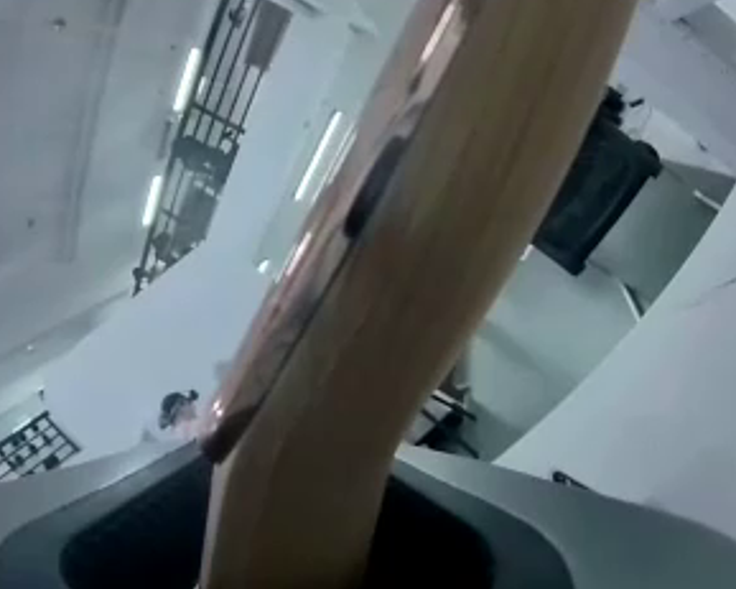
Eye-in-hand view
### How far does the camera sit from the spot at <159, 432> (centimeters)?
307.7 cm.

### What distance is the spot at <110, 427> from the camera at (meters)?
3.444 m.

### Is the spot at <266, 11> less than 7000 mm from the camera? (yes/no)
Yes.

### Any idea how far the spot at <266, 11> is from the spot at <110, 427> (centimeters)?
465.5 cm.

